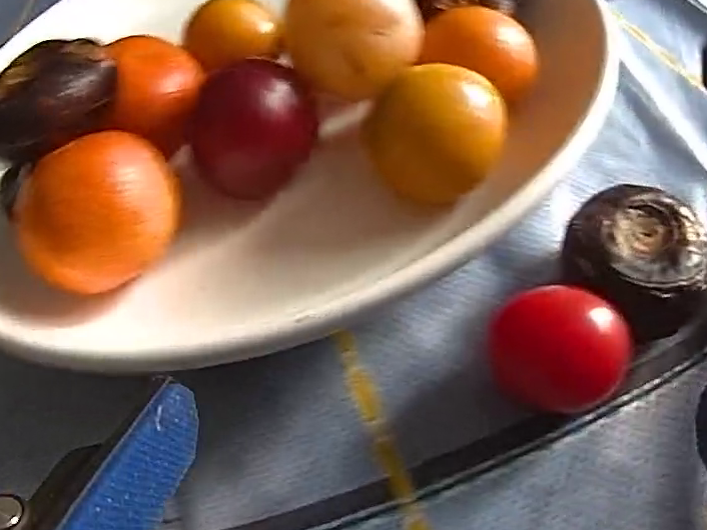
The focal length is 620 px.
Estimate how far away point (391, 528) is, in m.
0.12
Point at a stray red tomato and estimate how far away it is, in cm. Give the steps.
Location: (560, 348)
Endpoints: (487, 350), (632, 350)
Span in the image = 632 − 487 = 145 px
Real span ≈ 3.2 cm
Distance = focal length × real span ÷ span in the image = 620 × 3.2 ÷ 145 = 13.7 cm
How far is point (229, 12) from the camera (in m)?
0.20
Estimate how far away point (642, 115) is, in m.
0.21
